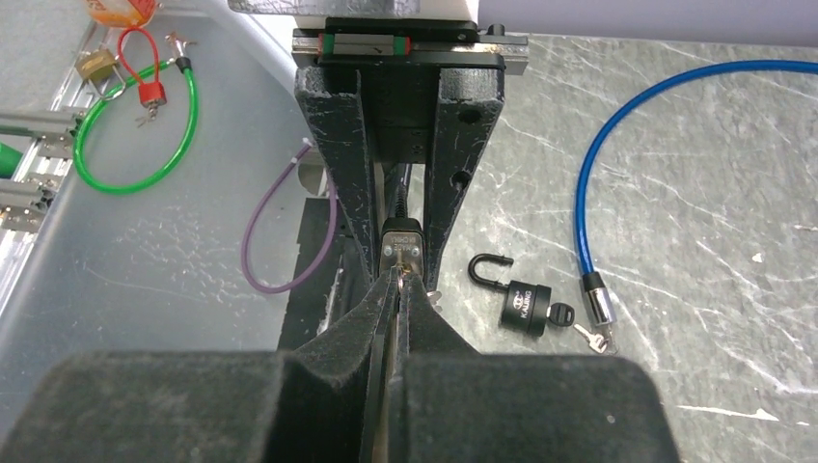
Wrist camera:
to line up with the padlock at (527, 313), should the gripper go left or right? Right.
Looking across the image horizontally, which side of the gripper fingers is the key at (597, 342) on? Right.
